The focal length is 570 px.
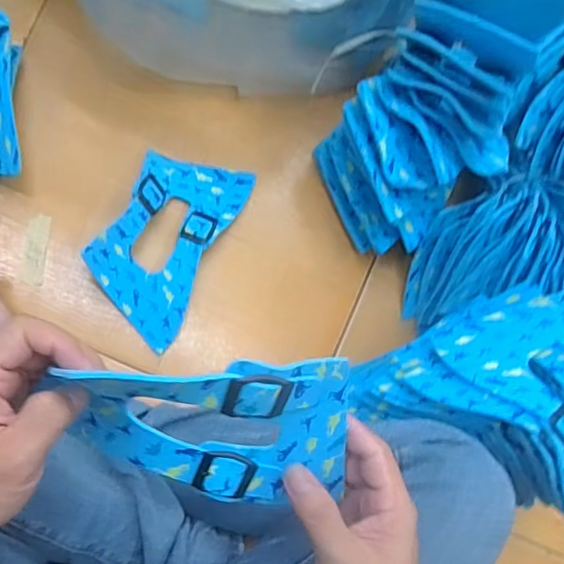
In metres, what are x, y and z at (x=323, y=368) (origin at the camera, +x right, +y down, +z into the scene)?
(0.019, 0.046, 0.284)

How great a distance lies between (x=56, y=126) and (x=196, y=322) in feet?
0.756

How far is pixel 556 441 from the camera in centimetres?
45.6

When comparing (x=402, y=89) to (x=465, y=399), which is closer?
(x=465, y=399)

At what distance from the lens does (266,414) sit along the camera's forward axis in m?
0.279

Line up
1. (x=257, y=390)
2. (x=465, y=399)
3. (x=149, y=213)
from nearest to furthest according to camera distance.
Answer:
(x=257, y=390)
(x=465, y=399)
(x=149, y=213)

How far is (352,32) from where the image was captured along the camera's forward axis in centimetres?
62.6

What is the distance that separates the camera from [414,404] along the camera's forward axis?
1.679 ft

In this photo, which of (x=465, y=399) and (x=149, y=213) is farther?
(x=149, y=213)

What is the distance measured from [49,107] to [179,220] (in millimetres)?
164

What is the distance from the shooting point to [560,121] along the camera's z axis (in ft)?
1.924

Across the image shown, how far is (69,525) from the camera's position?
388 millimetres

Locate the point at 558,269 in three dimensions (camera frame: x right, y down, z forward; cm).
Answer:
(23.8, 0.0, 55.6)

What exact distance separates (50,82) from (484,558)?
0.576 meters

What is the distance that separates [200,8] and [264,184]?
16.5 centimetres

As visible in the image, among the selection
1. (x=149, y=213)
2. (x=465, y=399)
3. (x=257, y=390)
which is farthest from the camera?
(x=149, y=213)

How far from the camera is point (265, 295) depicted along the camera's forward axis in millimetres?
596

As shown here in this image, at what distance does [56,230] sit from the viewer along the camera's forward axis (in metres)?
0.558

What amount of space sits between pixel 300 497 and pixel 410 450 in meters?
0.153

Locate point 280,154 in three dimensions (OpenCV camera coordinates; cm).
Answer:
(-0.8, -11.8, 64.1)

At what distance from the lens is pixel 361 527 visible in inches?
11.87

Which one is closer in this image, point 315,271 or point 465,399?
point 465,399

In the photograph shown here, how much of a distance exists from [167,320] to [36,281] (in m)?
0.133
